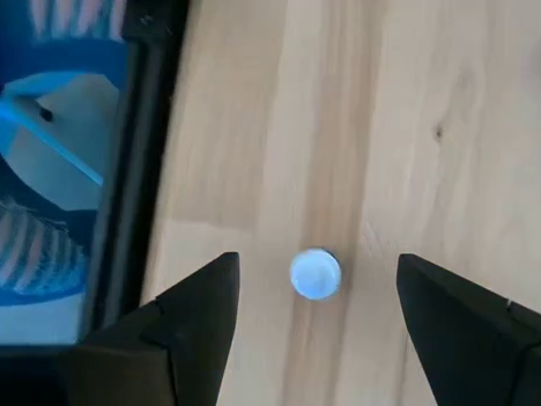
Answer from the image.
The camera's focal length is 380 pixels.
What forward distance along the tool axis separates the fingertips from the black frame rail at pixel x=139, y=150? 8.1 cm
Work out how much the end effector should move sideways and vertically to point at the black frame rail at pixel x=139, y=150. 8.1 cm left, 1.8 cm up
